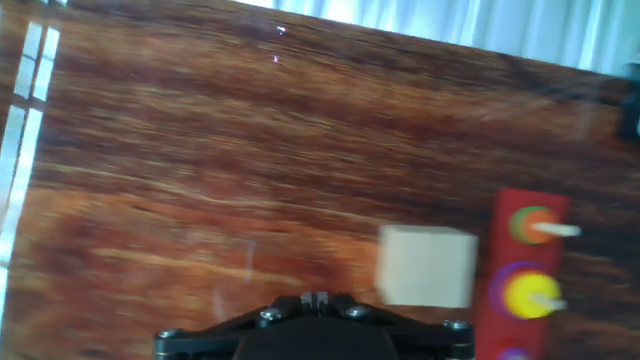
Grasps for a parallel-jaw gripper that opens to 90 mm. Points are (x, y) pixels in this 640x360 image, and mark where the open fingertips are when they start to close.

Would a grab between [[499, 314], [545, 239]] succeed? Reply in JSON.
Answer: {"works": false, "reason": "finger_hits_object"}

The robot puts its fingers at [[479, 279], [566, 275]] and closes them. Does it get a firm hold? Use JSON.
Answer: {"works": true}

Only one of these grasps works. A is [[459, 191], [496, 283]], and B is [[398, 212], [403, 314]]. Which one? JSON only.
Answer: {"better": "B", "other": "slips"}

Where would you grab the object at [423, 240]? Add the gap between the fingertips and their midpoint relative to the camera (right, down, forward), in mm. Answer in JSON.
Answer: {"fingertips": [[420, 212], [435, 314]], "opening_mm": 90, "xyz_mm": [91, 76, 394]}

